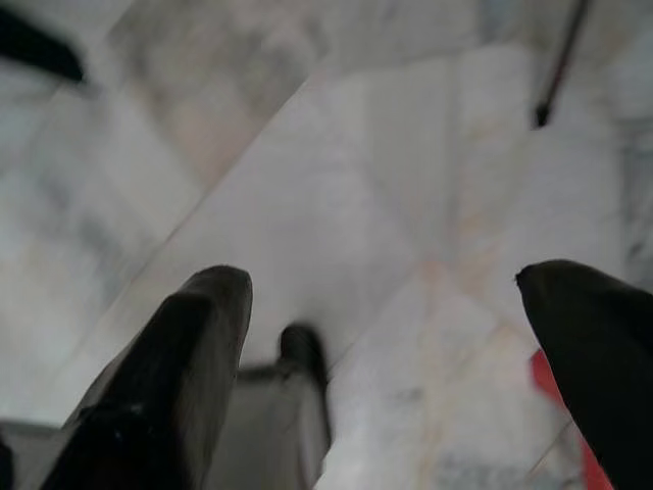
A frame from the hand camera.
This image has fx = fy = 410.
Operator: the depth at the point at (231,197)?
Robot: 66.0cm
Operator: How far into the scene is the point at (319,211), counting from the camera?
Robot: 65.2cm
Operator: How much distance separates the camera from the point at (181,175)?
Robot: 66.7cm
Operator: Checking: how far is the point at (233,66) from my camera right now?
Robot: 67.4cm
